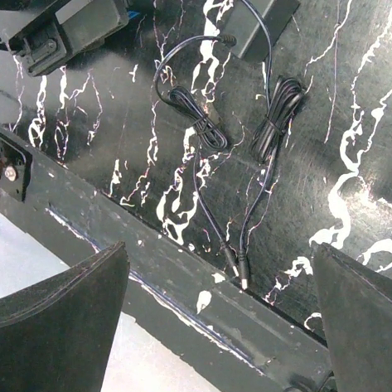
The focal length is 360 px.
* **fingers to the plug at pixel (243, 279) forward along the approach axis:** 7 cm.
